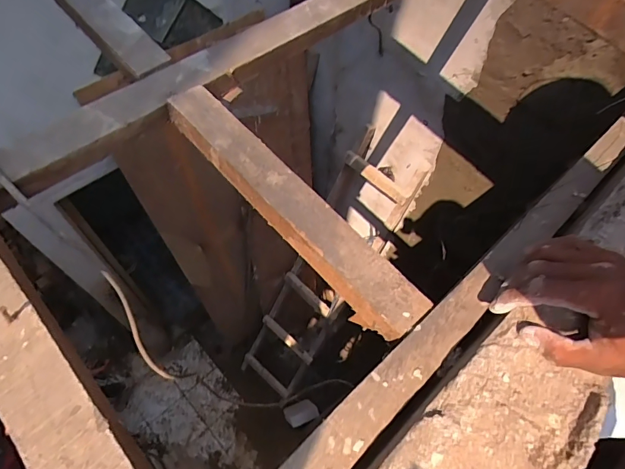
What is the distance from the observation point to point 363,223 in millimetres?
2368

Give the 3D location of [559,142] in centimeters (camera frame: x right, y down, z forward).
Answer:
(91.3, -34.0, 149.9)

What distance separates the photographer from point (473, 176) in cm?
155.9

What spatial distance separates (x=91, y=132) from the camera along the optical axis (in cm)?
52.9

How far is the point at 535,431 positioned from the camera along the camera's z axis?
30.6cm

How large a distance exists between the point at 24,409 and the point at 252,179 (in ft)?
0.99

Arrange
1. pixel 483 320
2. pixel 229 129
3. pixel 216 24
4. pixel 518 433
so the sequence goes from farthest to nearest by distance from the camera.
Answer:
pixel 216 24, pixel 229 129, pixel 483 320, pixel 518 433

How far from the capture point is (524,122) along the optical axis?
1.39m

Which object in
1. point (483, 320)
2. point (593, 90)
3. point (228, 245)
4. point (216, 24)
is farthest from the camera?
point (228, 245)

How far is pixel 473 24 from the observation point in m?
1.20

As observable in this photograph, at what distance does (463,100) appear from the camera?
1.41 metres

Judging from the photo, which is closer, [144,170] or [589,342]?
[589,342]

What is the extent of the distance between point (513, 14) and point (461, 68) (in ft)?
0.83

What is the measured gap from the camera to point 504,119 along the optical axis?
4.465 ft

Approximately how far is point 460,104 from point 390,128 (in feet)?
1.45

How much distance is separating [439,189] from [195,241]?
122.1 cm

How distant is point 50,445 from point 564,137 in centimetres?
169.1

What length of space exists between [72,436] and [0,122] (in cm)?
117.5

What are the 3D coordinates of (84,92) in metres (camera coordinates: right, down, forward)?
(-0.763, -0.476, 1.377)

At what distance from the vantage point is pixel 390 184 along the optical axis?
1.80 metres

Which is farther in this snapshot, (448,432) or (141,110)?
(141,110)

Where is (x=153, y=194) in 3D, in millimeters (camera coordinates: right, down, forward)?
(-688, -173, 1783)

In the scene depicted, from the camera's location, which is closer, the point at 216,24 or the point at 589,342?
the point at 589,342
